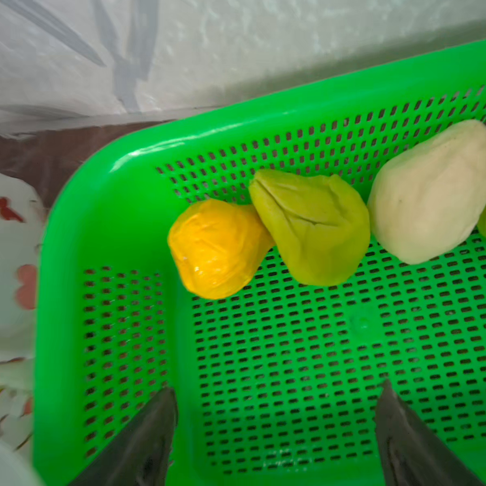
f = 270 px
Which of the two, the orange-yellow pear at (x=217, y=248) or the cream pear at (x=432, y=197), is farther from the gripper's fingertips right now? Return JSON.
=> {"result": "cream pear"}
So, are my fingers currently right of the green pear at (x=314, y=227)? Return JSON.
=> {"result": false}
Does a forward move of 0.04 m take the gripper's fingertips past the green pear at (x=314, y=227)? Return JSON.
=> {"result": false}
